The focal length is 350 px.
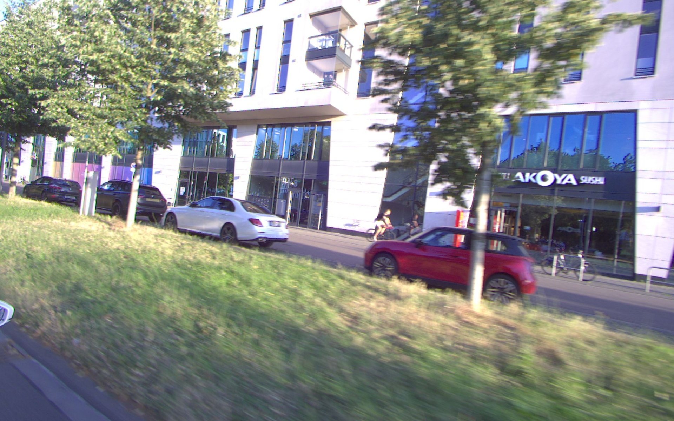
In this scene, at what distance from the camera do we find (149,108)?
10595 millimetres

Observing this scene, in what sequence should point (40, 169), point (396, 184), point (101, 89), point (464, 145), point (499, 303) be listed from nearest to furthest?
point (464, 145), point (499, 303), point (101, 89), point (396, 184), point (40, 169)

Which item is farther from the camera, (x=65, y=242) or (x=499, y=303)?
(x=65, y=242)

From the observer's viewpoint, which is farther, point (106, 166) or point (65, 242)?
point (106, 166)

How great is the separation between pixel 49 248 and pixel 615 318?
11.7 meters

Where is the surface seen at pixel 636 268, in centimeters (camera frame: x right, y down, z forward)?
(1231, 193, 1433)

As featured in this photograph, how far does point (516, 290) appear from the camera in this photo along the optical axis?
22.0 feet

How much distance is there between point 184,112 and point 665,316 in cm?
1394

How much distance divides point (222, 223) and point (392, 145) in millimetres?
6906

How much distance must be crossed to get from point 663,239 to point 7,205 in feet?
83.8

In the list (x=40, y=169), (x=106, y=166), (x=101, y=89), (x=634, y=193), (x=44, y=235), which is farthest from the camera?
(x=40, y=169)

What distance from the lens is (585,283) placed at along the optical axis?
1224cm

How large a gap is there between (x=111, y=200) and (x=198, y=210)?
6584 mm

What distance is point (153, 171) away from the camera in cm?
3277

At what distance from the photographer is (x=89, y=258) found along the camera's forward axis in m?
6.05

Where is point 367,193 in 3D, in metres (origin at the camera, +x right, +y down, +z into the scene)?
(1.72, -1.56, 20.96)

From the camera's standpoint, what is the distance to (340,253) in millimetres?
12845

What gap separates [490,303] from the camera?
6.85 m

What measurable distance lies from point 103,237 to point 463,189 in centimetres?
853

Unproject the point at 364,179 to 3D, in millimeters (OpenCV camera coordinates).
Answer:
(1572, -2385, 21068)

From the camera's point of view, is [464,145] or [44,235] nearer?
[464,145]

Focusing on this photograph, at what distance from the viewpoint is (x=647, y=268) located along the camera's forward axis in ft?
46.4

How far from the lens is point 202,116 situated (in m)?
11.1
